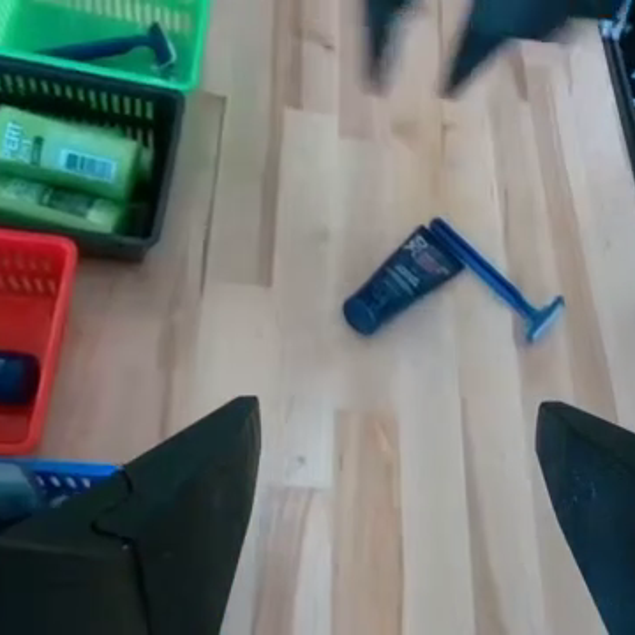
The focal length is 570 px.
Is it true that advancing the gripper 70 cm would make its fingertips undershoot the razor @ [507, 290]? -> No
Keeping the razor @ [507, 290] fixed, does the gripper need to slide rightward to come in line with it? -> Yes
